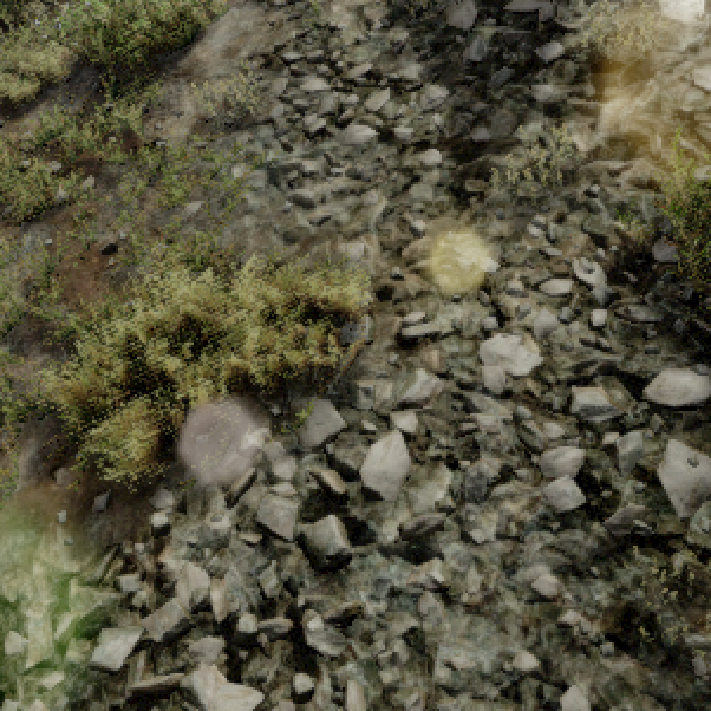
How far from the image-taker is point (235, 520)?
3.35 metres

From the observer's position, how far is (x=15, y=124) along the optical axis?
5358 millimetres

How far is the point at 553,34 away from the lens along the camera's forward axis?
437cm

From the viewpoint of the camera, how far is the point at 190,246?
421 cm

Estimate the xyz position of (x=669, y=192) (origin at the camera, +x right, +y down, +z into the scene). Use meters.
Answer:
(1.39, -0.72, 3.32)

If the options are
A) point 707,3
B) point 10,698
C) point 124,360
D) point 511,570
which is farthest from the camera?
point 707,3

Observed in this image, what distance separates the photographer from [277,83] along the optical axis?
15.8 ft

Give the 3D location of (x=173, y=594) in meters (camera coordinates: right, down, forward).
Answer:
(-0.78, 1.01, 3.25)

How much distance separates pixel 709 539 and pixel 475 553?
0.86 meters

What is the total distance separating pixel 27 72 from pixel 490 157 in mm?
3782

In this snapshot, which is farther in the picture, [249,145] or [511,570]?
[249,145]

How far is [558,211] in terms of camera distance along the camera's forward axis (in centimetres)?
372

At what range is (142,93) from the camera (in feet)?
17.2

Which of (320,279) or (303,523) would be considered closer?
(303,523)

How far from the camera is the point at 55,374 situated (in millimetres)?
3705

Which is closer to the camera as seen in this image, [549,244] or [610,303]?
[610,303]

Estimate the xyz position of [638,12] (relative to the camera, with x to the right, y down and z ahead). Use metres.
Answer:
(1.62, -1.96, 4.27)

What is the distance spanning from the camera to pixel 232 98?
15.6 feet

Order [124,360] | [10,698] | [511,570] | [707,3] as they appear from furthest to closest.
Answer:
[707,3], [124,360], [10,698], [511,570]

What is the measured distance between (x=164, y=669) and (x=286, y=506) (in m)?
0.81

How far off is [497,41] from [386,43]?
0.71m

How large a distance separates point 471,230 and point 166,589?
221cm

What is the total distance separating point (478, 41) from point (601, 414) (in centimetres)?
252
